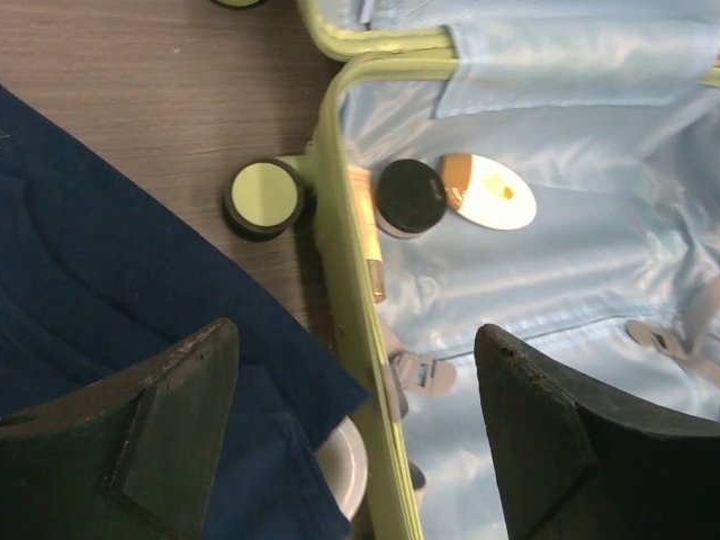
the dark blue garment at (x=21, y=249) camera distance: 210 mm
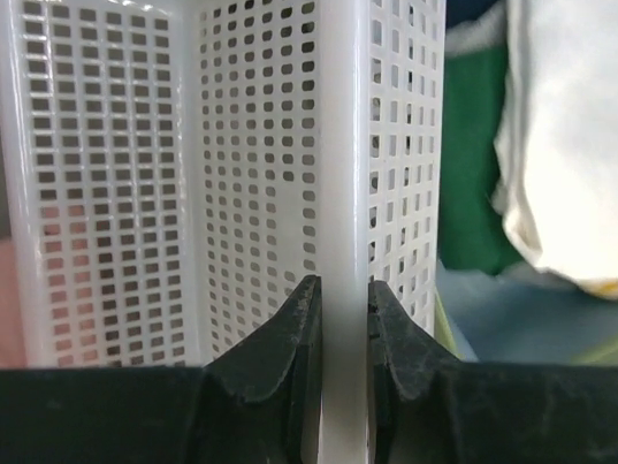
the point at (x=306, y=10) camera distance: 237 mm
